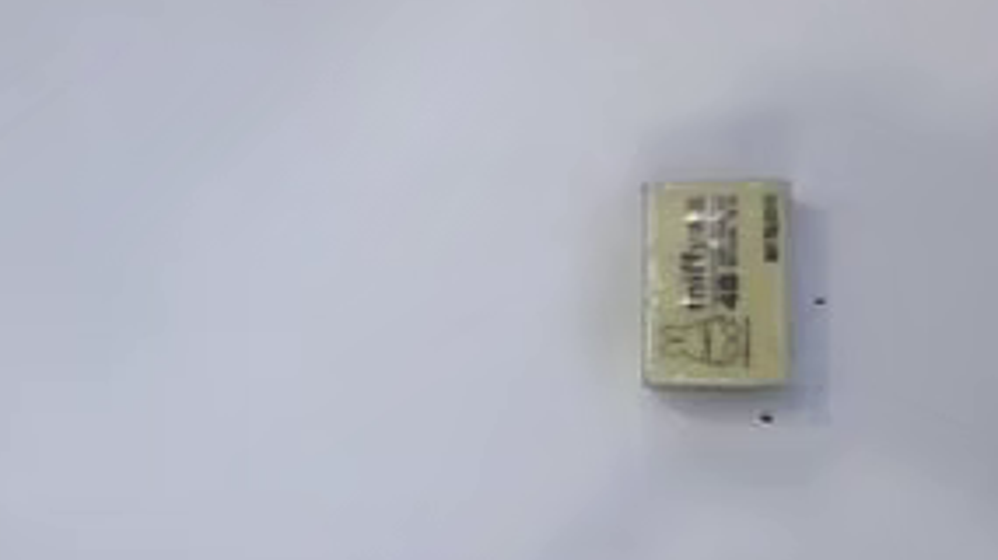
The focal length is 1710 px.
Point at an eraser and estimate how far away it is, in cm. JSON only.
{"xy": [719, 285], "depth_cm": 26.2}
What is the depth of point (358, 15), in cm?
29.5
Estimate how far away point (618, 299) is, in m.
0.278
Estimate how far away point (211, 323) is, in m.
0.296
